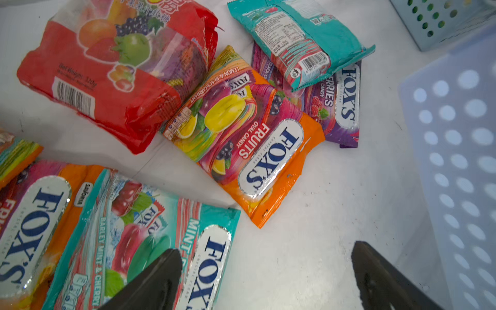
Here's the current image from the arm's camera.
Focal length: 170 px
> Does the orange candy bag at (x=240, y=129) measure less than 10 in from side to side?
Yes
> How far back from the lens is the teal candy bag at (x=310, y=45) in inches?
Roughly 7.4 in from the viewpoint.
